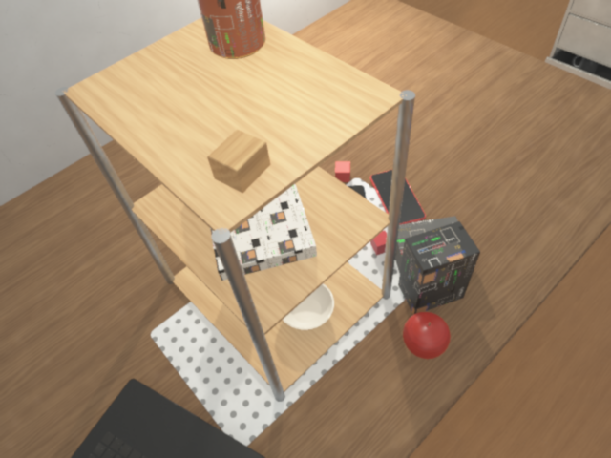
What's the camera's distance to the cube @ (343, 171)? A rough figure will do. Reply in plain English.
That's 106 cm.
What depth would a depth sensor at the camera report for the box @ (437, 266)? A rough figure will do. Reply in plain English.
76 cm, roughly.
Please compare the surface at (118, 123) and the block @ (379, 243) and say which is nearer to the camera. Reply in plain English.
The surface at (118, 123), by the look of it.
